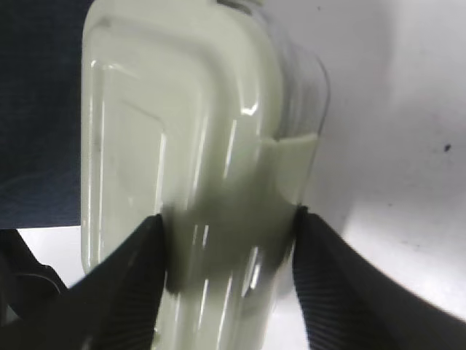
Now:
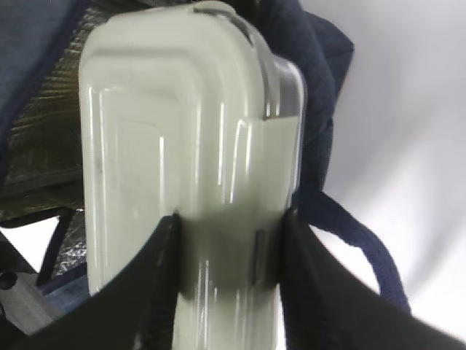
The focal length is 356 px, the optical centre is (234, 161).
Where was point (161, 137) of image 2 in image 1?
moved
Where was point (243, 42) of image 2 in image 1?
moved
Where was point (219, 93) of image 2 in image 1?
moved
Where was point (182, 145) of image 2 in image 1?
moved
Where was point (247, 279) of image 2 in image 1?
moved
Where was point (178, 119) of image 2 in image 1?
moved
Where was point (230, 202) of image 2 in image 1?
moved
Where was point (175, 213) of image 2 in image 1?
moved
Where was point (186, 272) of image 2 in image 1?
on the gripper
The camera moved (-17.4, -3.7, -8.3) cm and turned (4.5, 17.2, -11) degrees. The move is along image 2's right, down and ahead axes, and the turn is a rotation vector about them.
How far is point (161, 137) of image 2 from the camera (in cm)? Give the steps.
Match in image 1: it moved, so can't triangulate
Estimated depth: about 11.7 cm
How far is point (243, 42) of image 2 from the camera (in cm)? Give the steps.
Match in image 1: it moved, so can't triangulate
Estimated depth: about 9.6 cm
